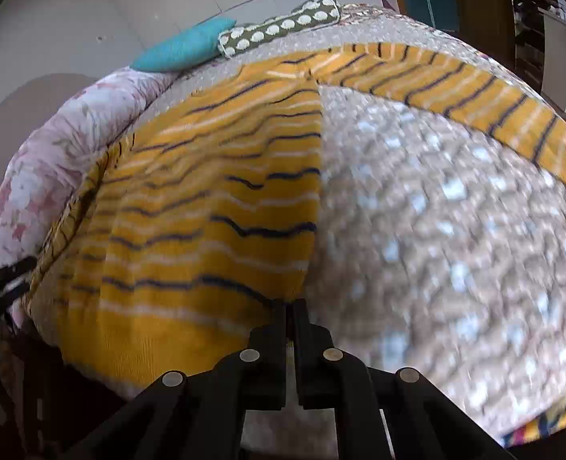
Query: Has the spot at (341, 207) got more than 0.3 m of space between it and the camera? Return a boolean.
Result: false
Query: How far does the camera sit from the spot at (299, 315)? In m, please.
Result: 0.096 m
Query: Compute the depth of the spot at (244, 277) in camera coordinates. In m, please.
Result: 0.127 m
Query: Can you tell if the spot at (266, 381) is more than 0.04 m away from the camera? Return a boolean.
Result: true
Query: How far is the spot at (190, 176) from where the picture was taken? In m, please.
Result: 0.194 m
